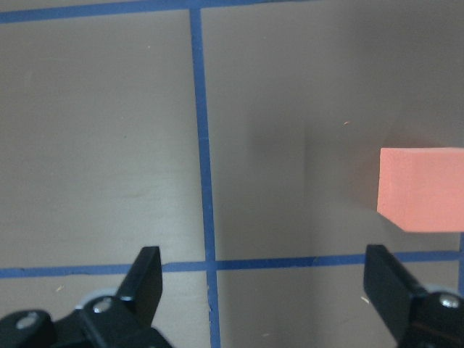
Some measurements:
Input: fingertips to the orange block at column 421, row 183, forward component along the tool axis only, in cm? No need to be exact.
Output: 10 cm.
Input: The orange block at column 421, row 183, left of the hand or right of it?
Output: Right.
